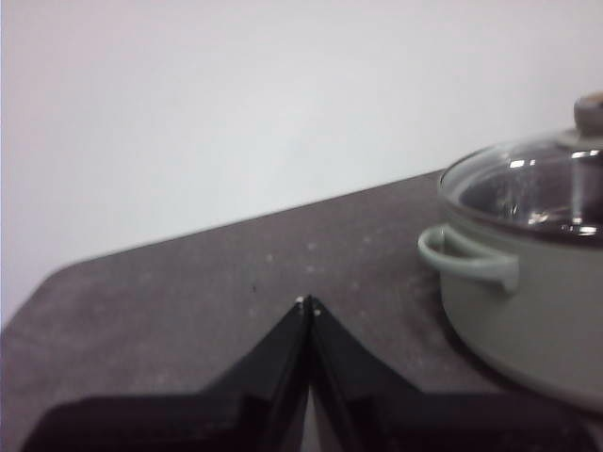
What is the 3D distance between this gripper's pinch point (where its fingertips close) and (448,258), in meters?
0.166

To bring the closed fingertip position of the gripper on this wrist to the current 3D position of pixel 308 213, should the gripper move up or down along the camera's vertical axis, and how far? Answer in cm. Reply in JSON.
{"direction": "up", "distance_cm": 5.0}

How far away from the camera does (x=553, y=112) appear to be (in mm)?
823

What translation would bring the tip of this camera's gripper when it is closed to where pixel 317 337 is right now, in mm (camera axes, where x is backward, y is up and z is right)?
(29, 0, 2)

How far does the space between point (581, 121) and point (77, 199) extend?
0.713 m

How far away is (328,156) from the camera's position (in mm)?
772

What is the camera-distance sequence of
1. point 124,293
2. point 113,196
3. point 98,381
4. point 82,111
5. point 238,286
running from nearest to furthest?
1. point 98,381
2. point 238,286
3. point 124,293
4. point 82,111
5. point 113,196

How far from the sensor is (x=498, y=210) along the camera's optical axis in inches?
14.99

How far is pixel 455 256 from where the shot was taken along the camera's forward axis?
0.307 meters

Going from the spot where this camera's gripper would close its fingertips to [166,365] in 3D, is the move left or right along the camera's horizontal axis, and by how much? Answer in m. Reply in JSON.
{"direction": "left", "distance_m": 0.142}

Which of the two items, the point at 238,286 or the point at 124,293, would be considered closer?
the point at 238,286

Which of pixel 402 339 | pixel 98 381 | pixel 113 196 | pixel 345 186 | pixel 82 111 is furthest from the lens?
pixel 345 186

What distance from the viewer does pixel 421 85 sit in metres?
0.757

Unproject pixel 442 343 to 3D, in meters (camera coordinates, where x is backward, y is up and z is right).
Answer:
(-0.382, -0.104, 0.119)

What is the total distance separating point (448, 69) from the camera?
75.6 cm

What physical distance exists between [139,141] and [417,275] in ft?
1.626

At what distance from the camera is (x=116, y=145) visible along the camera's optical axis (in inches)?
27.61

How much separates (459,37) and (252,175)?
16.94 inches

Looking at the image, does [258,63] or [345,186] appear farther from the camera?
[345,186]

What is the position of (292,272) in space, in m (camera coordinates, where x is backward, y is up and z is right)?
(-0.557, -0.060, -0.021)

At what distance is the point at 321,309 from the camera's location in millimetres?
122

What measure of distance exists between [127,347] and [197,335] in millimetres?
79

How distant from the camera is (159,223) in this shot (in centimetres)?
75.7

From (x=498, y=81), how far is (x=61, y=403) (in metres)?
0.813

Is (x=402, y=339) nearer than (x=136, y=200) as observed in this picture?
Yes

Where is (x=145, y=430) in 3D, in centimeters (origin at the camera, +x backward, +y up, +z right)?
(-5.2, -2.5, -2.0)

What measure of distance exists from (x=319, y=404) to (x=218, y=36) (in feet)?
2.235
